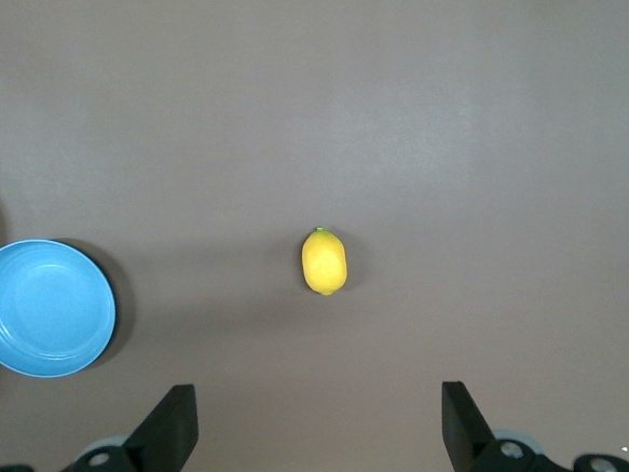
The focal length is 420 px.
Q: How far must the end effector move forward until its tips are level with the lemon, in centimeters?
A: 37.7
